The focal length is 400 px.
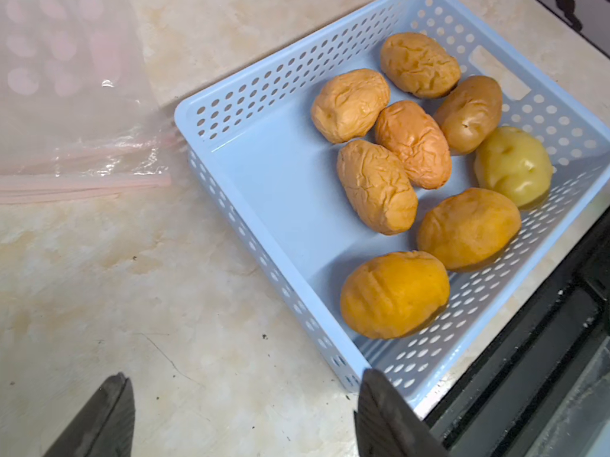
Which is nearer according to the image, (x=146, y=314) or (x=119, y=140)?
(x=146, y=314)

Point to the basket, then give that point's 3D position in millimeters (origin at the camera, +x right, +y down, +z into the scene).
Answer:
(256, 108), at (-48, -111, 378)

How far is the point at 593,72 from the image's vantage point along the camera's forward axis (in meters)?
0.579

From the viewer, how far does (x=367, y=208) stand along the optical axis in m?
0.361

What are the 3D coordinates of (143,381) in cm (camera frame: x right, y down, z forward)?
(-12.3, 10.6, 29.7)

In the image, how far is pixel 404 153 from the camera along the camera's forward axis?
0.389m

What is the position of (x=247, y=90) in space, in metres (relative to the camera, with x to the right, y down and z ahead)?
(-0.052, -0.117, 0.342)

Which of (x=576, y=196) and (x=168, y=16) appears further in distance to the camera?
(x=168, y=16)

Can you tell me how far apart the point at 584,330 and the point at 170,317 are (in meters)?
0.379

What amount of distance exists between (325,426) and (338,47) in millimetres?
326

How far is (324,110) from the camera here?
0.386 meters

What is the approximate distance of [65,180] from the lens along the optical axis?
32.0cm

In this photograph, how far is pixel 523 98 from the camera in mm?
435

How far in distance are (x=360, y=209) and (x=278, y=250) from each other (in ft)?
0.389

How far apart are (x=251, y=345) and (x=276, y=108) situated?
0.221m

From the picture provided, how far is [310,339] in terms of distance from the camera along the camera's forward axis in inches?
13.57

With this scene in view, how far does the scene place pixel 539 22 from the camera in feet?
1.955

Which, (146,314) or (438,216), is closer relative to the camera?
(146,314)
